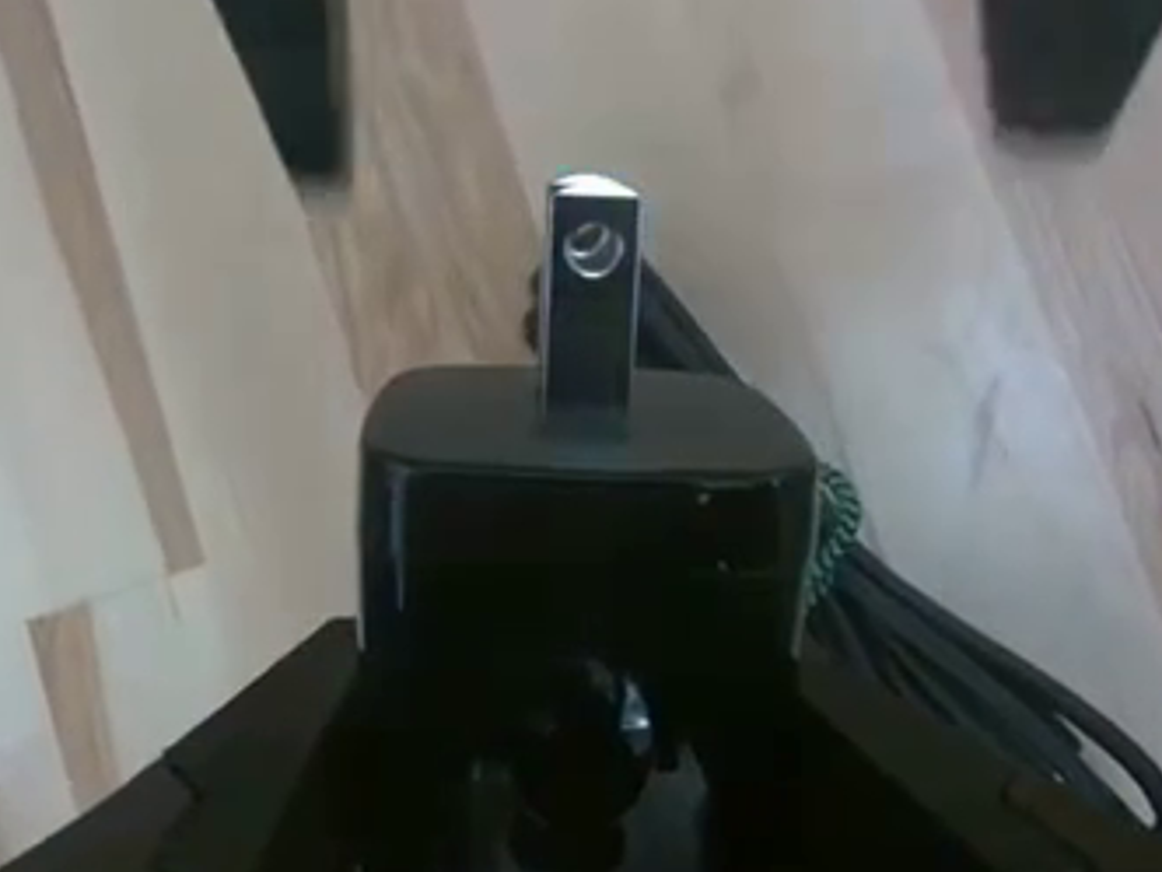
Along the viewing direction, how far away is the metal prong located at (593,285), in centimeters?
I'd say 8.2 centimeters.
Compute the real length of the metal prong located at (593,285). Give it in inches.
Probably 0.7 inches.
